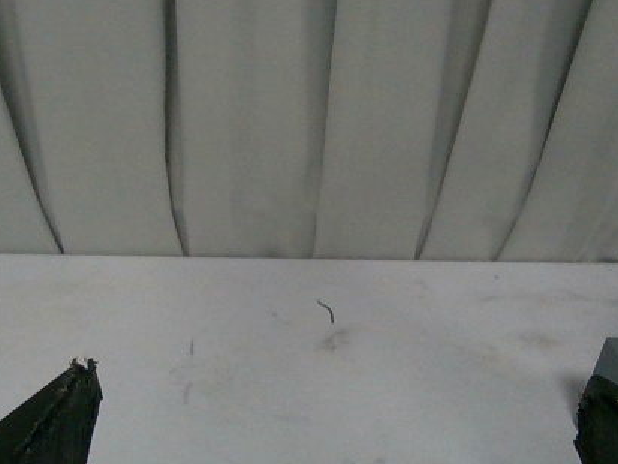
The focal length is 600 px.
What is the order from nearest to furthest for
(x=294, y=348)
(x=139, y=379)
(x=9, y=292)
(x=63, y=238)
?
(x=139, y=379)
(x=294, y=348)
(x=9, y=292)
(x=63, y=238)

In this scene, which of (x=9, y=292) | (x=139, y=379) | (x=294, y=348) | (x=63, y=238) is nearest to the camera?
(x=139, y=379)

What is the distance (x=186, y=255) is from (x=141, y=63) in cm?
20.4

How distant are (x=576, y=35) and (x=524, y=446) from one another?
0.326 metres

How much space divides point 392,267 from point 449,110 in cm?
16.8

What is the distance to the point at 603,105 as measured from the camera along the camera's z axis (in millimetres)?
519

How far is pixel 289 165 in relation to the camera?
0.543 meters

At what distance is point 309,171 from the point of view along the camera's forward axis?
0.550 meters

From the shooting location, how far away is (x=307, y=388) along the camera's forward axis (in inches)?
18.02

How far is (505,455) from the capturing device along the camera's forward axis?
414 millimetres

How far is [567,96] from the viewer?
51.6 centimetres

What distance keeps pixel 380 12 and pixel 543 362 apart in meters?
0.313

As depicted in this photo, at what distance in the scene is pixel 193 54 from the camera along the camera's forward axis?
474mm

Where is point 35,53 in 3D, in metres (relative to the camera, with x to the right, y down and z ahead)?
(-0.220, -0.144, 0.469)

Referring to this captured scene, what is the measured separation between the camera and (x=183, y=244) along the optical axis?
1.959 feet

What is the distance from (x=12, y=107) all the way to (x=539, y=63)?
1.464 ft

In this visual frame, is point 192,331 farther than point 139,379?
Yes

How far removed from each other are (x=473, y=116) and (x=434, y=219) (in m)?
0.114

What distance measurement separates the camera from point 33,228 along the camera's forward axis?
57.2 cm

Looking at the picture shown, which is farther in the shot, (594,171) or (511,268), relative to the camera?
(511,268)

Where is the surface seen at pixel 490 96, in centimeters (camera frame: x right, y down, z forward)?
(15.3, -11.4, 51.6)

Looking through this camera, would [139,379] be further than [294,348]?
No

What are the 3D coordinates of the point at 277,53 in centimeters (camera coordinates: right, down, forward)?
(-2.6, -14.3, 48.0)
